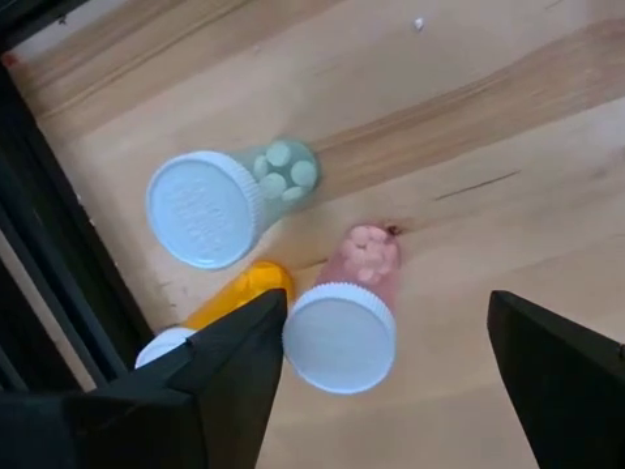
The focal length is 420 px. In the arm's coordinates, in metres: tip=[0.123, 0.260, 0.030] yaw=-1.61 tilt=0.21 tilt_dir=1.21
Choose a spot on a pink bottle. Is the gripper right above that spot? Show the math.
Pink bottle: at (345, 312)
Where the gripper would land: (396, 311)
Error right in the picture ≈ -0.009 m
Error up in the picture ≈ 0.009 m
Picture right, in the arm's axes = (cos(yaw), sin(yaw)) = (cos(-1.61), sin(-1.61)) = (-0.039, -0.999)
Picture up, in the arm's axes = (-sin(yaw), cos(yaw)) = (0.999, -0.039)
Move = error right × picture right + error up × picture up = -0.009 × (-0.039, -0.999) + 0.009 × (0.999, -0.039) = (0.009, 0.009) m
Goal = tip + move = (0.123, 0.260) + (0.009, 0.009) = (0.132, 0.269) m
Length of the move = √(0.009² + 0.009²) = 0.013 m
Lined up (within 0.02 m)? 0.013 < 0.02, so yes
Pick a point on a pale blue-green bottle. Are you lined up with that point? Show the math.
Pale blue-green bottle: at (231, 201)
Where the gripper would land: (396, 311)
Error right in the picture ≈ -0.032 m
Error up in the picture ≈ 0.032 m
Picture right, in the arm's axes = (cos(yaw), sin(yaw)) = (cos(-1.61), sin(-1.61)) = (-0.039, -0.999)
Picture up, in the arm's axes = (-sin(yaw), cos(yaw)) = (0.999, -0.039)
Move = error right × picture right + error up × picture up = -0.032 × (-0.039, -0.999) + 0.032 × (0.999, -0.039) = (0.033, 0.031) m
Goal = tip + move = (0.123, 0.260) + (0.033, 0.031) = (0.156, 0.291) m
Length of the move = √(0.033² + 0.031²) = 0.045 m
Lined up (within 0.02 m)? 0.045 ≥ 0.02, so no
